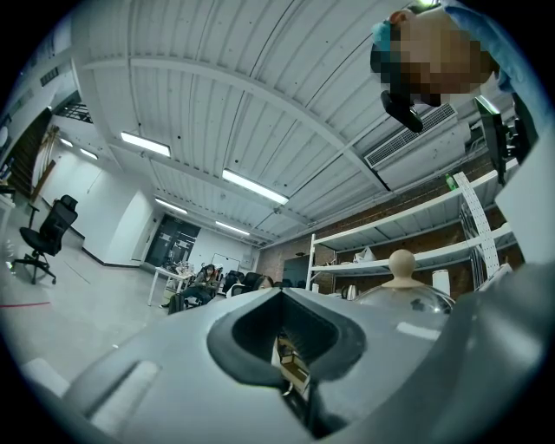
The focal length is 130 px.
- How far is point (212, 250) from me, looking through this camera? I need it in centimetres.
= 432.7
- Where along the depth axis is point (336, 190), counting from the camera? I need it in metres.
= 2.250
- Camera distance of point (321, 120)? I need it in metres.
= 1.228
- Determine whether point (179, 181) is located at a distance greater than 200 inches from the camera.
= no
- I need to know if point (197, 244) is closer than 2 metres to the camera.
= no
